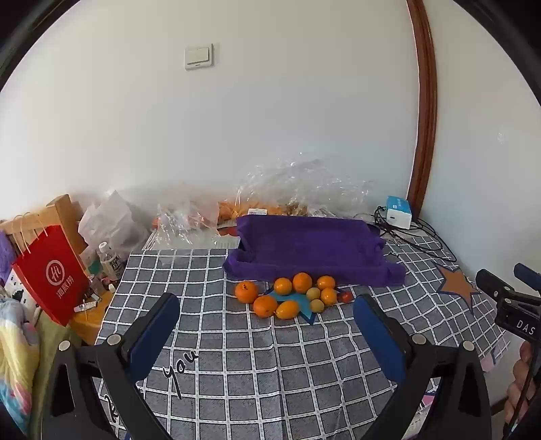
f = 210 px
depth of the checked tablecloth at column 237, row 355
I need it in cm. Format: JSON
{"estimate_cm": 27.1}
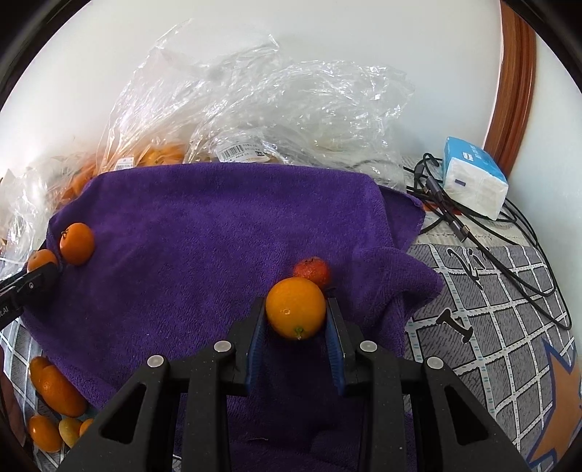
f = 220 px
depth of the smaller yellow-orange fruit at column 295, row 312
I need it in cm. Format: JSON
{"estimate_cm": 10.0}
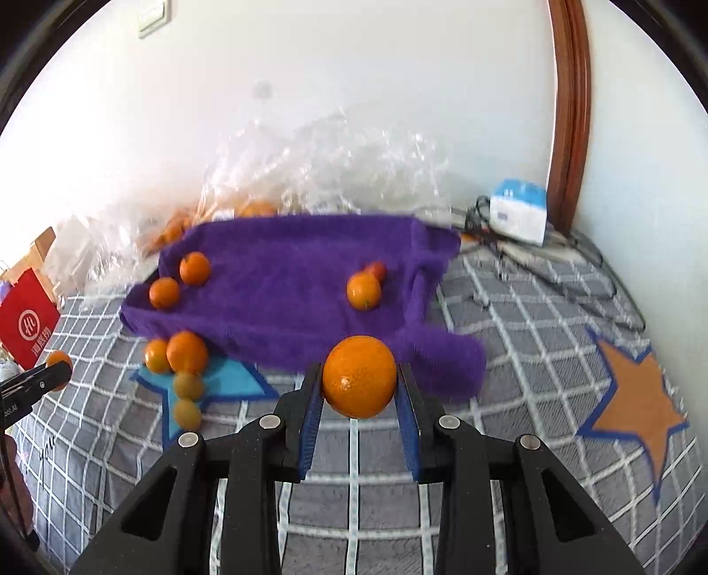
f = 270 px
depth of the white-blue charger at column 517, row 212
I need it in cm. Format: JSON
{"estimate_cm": 32.7}
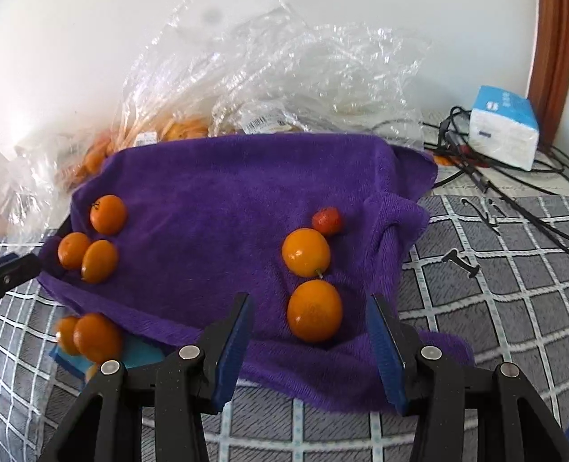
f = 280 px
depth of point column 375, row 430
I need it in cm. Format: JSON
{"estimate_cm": 11.5}
